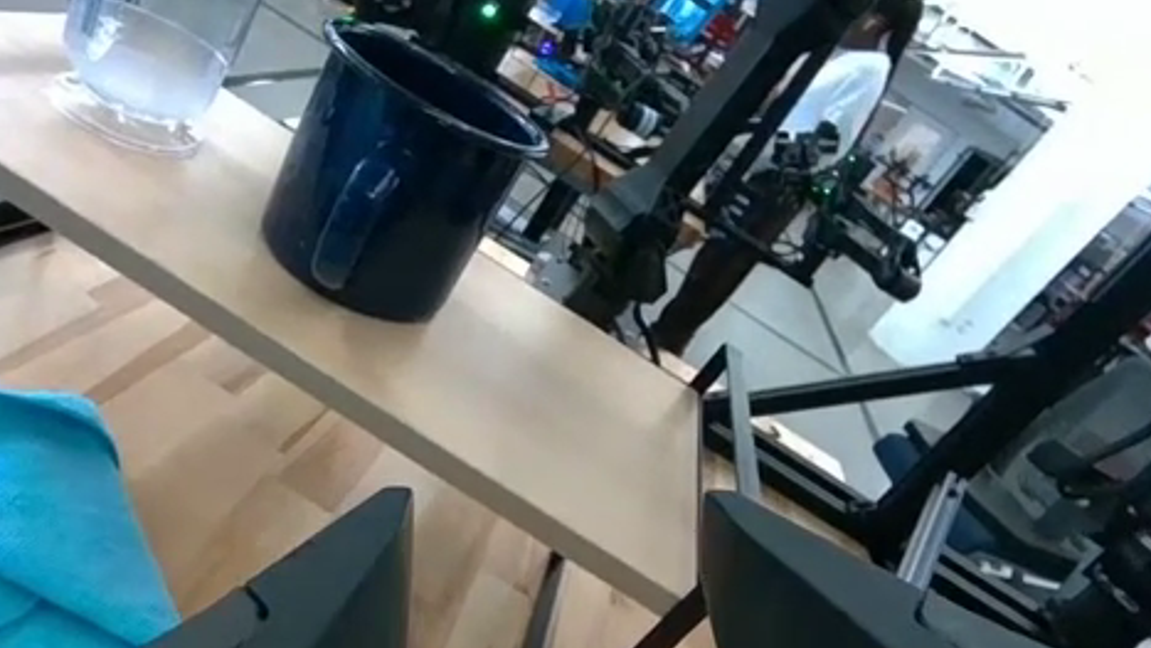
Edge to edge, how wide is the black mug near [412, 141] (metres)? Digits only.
0.080
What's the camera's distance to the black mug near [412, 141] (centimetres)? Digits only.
28.5
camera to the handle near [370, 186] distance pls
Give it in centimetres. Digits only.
28.9
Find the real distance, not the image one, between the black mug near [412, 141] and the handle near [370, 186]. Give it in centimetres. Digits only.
2.2
